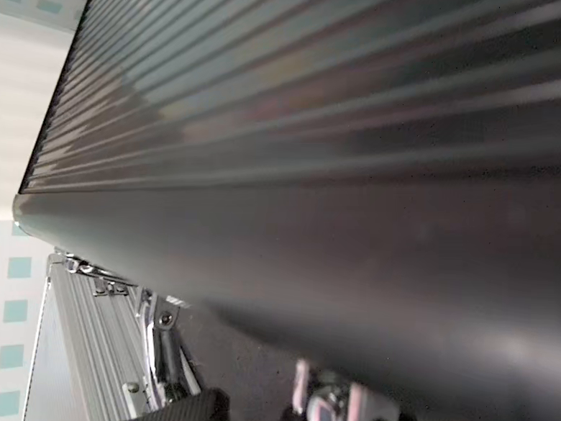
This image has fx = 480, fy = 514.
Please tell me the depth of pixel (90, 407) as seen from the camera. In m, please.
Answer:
0.265 m.
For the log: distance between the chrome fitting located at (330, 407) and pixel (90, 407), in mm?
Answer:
220 mm.
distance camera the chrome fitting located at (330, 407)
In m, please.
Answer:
0.081 m.
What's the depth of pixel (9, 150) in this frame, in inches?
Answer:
17.9 in.
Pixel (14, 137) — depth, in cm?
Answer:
45.4 cm.
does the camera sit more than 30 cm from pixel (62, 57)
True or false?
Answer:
True.
